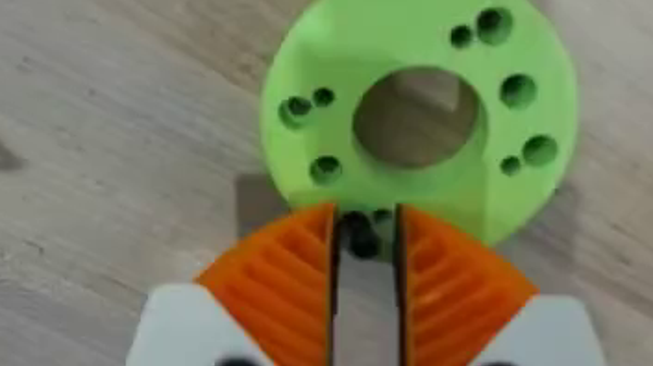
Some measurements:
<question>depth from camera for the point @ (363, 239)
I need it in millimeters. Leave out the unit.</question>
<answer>211</answer>
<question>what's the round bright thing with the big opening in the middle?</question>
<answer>It's a flat green ring-shaped part with several smaller holes around it.</answer>
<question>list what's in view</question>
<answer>A green ring-shaped disc with holes, a gripper with orange ribbed fingers, a small dark object between the fingers, and a wood-grain surface.</answer>
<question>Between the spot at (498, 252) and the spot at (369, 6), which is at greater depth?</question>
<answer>spot at (498, 252)</answer>
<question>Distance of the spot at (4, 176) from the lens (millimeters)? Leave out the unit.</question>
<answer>221</answer>
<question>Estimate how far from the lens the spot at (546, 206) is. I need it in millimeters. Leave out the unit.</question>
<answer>220</answer>
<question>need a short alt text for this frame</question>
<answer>Wrist-camera view of a gripper reaching the edge of a green ring with holes on a wood surface.</answer>
